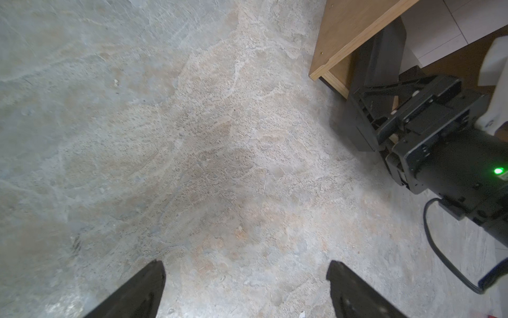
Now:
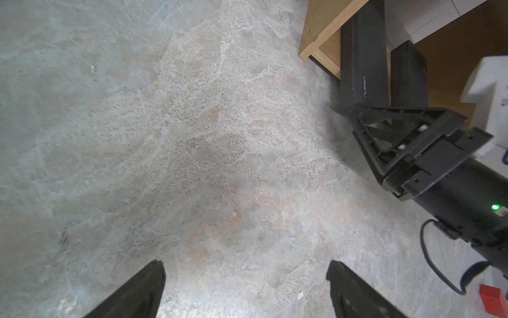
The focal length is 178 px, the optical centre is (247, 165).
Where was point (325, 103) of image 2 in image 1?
[333, 122]
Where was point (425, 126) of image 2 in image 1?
moved
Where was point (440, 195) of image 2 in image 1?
moved
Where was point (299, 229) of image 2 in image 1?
[303, 247]
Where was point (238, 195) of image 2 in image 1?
[245, 210]
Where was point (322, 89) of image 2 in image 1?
[330, 108]
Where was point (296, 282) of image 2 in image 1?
[298, 301]
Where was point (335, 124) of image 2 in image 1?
[342, 143]
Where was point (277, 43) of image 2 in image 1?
[288, 63]
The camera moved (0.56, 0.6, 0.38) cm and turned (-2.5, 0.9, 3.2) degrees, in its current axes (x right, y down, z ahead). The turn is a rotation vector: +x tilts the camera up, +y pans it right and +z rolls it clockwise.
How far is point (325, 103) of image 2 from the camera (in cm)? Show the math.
Same point in image 1: (333, 122)
Lens distortion: small
With the camera's turn undone = (333, 122) rotated by (2.5, -0.9, -3.2) degrees = (328, 109)
Shift in y = 109 - 103 = 6 px, too small to triangulate
Depth: about 24.5 cm
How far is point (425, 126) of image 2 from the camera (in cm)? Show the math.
Same point in image 1: it moved, so can't triangulate
Depth: about 17.6 cm
